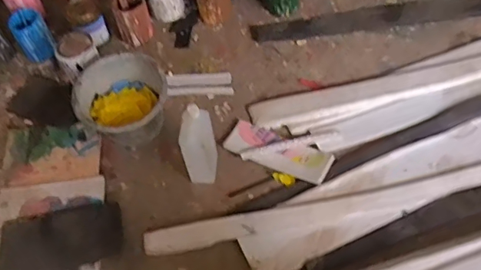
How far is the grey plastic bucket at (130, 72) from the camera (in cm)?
131.6
